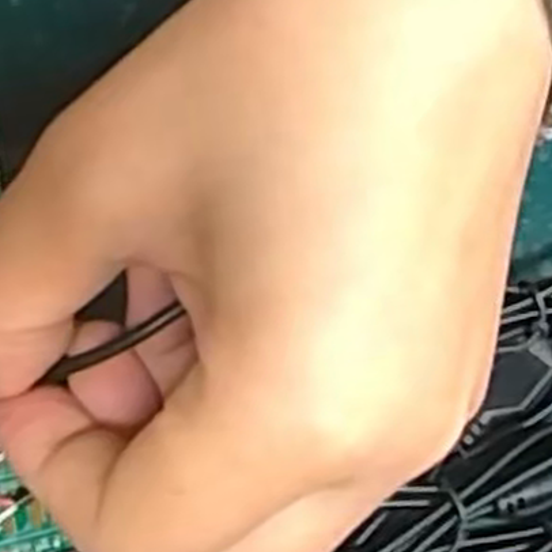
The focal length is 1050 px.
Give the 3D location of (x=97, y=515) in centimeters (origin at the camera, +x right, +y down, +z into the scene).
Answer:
(-2.8, 3.8, 16.4)

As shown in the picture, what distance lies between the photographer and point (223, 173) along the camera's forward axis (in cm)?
14.9

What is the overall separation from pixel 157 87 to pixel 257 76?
0.017 metres

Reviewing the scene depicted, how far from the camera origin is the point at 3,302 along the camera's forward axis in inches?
6.73

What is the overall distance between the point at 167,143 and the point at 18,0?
14.0 centimetres

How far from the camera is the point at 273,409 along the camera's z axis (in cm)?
14.1

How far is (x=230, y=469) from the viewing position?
146 mm

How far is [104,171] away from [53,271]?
1.9 centimetres

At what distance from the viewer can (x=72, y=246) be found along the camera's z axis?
0.534 ft

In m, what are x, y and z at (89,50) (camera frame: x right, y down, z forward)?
(-0.048, -0.058, 0.270)

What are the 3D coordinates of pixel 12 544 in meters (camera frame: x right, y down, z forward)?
(-0.050, 0.051, 0.198)

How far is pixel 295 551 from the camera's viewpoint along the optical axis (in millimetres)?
172

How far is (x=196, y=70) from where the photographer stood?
0.501 ft

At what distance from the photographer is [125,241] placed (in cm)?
16.0

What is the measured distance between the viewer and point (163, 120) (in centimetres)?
15.4
